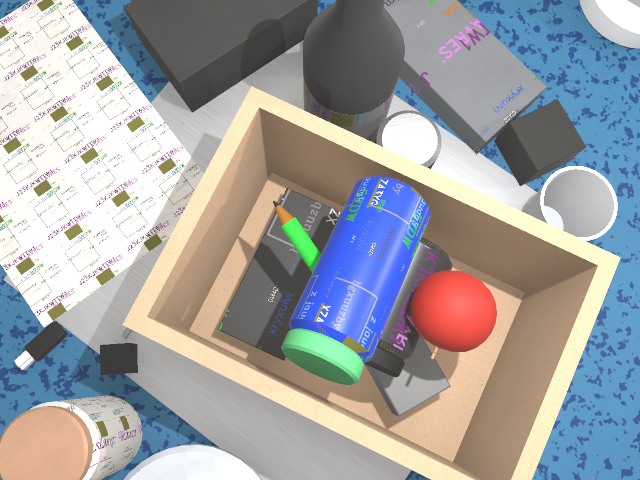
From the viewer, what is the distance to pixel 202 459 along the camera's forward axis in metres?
0.597

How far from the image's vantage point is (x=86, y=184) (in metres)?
0.663

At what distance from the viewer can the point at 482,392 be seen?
627mm

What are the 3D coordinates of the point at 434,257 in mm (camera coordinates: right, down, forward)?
(91, 14, 531)

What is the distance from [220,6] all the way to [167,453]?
41.4cm

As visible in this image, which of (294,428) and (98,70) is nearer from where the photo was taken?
(294,428)

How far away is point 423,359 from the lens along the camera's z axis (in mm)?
580

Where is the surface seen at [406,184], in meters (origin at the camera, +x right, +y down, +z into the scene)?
(0.064, -0.041, 0.491)

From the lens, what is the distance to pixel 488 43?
65.7 cm

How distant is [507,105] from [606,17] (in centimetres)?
14.8

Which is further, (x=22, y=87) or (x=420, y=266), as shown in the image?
(x=22, y=87)

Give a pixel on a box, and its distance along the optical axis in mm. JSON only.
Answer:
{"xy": [462, 69], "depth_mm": 651}

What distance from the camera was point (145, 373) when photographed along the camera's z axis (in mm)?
628

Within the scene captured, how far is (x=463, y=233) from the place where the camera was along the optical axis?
1.837 ft

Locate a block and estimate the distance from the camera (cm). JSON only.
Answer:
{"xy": [539, 142], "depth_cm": 62.3}

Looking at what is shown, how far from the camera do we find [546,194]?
2.068ft

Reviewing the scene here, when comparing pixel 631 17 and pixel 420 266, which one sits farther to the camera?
pixel 631 17

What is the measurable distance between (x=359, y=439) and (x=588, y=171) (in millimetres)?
308

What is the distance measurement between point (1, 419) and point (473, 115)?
52.9cm
